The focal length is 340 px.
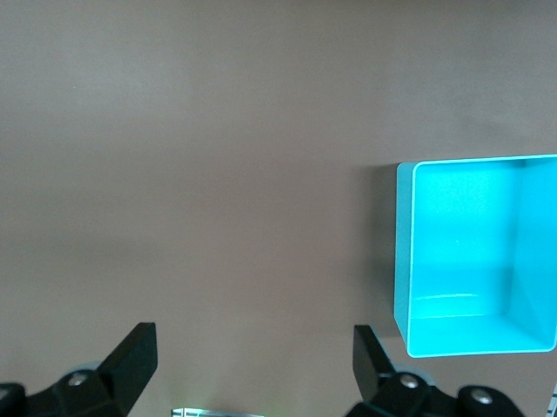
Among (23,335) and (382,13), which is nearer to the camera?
(382,13)

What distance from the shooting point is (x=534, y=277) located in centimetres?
57.1

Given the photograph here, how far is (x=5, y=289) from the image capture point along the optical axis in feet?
2.092

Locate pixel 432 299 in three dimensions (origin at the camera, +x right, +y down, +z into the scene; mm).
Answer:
(288, 170, 636)

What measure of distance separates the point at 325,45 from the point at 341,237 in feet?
1.064

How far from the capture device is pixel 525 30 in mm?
530

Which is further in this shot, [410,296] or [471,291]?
[471,291]

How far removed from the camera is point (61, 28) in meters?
0.533

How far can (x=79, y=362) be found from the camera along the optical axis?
0.675 metres

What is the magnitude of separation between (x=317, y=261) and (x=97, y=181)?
0.417 metres

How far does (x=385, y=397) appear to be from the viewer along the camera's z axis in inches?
3.85

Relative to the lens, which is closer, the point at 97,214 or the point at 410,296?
the point at 410,296

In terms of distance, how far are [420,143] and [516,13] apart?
0.240 metres

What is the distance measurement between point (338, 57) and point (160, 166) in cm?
34.8

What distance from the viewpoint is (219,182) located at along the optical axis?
58.8 centimetres

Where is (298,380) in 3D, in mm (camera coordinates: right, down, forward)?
(36, 346, 680)

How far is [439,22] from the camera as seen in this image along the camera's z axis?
527mm

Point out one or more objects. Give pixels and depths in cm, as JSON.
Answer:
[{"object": "blue box", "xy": [404, 261], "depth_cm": 55.7}]
